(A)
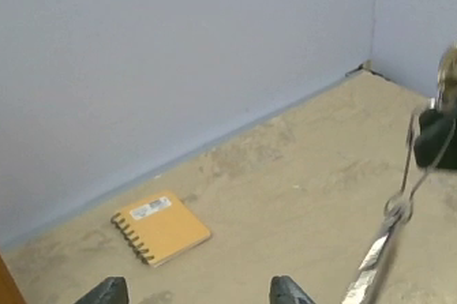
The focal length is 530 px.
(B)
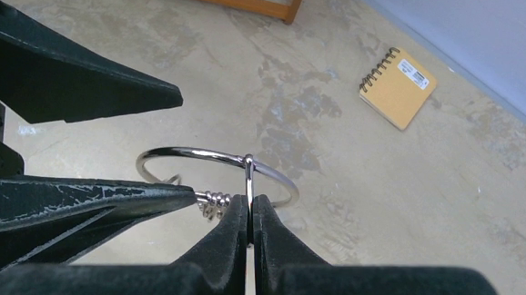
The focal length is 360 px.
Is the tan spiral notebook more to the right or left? right
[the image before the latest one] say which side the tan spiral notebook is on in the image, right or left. left
